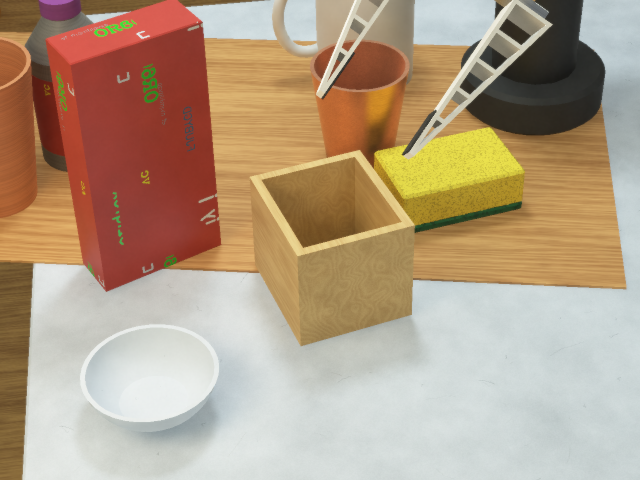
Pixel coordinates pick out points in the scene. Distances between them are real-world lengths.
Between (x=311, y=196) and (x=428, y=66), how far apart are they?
0.907 ft

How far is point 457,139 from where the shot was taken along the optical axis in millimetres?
1003

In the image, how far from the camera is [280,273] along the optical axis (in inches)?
34.84

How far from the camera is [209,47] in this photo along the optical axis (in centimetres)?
118.2

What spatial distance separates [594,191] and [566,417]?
0.236m

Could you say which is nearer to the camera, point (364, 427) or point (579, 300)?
point (364, 427)

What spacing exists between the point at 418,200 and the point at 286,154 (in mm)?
144

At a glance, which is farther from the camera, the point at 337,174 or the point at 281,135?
the point at 281,135

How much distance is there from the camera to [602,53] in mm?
1166

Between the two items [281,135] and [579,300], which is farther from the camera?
[281,135]

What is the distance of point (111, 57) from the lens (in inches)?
32.52

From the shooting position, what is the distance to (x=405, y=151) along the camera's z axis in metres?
0.648

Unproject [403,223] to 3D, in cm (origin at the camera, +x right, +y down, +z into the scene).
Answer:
(5.4, -1.1, 85.7)

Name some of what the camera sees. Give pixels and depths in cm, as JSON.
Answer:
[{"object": "sponge", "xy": [453, 179], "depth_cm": 96.3}, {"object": "cup", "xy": [361, 109], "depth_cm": 98.2}]

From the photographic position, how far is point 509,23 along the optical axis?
103.9 centimetres

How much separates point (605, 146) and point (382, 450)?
1.200 feet

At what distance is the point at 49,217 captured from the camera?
39.19 inches

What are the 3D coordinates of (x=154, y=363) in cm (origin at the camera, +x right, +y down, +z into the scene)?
(-10.7, 8.0, 86.2)
